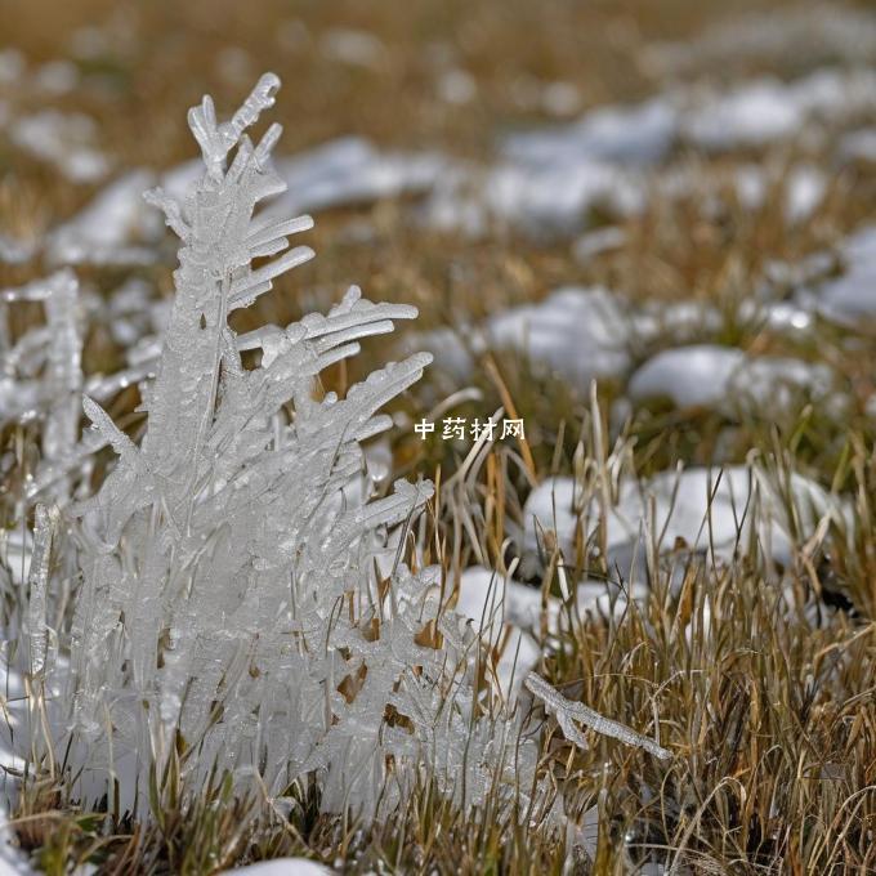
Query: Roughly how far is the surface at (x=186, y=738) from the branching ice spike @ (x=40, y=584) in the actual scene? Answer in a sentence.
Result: The Euclidean distance from the surface at (x=186, y=738) to the branching ice spike @ (x=40, y=584) measures 0.058 m.
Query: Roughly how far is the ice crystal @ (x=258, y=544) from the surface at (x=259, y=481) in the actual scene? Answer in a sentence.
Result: The Euclidean distance from the ice crystal @ (x=258, y=544) to the surface at (x=259, y=481) measures 0.017 m.
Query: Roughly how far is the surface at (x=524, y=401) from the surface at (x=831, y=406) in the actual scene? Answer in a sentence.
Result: The Euclidean distance from the surface at (x=524, y=401) to the surface at (x=831, y=406) measures 0.124 m.
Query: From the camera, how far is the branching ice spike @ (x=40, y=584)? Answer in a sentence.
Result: Relative to the camera, the branching ice spike @ (x=40, y=584) sits at a depth of 0.498 m.
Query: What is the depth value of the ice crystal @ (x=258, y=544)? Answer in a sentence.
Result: From where the picture was taken, the ice crystal @ (x=258, y=544) is about 0.493 m away.
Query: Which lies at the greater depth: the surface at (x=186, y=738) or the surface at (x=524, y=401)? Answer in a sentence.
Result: In terms of distance to the camera, between the surface at (x=186, y=738) and the surface at (x=524, y=401) the larger belongs to the surface at (x=524, y=401).
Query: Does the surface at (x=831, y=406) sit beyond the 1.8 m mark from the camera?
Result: No
